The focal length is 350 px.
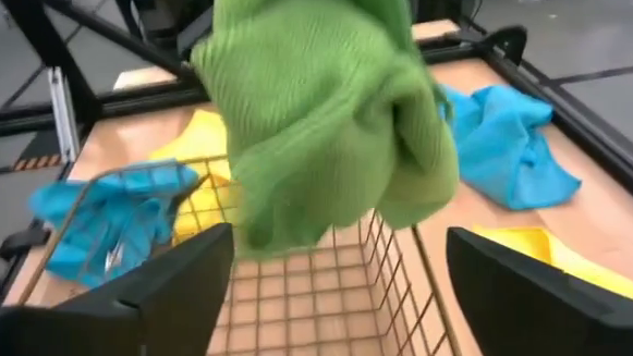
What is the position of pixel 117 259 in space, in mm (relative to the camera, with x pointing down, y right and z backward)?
(87, -213, -372)

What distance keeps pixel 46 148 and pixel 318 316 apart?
0.55m

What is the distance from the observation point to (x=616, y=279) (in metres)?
0.32

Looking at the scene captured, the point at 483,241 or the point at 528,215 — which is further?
the point at 528,215

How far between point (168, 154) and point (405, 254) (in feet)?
1.21

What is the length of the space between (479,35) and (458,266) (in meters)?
0.69

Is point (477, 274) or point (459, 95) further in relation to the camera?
point (459, 95)

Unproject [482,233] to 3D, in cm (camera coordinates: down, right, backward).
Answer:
(6.0, 18.0, -38.7)

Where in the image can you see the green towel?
[319,110]

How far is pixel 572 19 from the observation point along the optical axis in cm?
259.5

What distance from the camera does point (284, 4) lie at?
11.6 centimetres

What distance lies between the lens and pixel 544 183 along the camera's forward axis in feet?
1.38

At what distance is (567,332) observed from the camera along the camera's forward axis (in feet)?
0.21

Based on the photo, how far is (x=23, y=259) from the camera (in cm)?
41.6

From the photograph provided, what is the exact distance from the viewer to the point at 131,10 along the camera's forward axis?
2350 mm

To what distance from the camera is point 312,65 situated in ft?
0.37

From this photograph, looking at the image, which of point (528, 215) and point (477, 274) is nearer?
point (477, 274)

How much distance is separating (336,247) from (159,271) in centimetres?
32.9
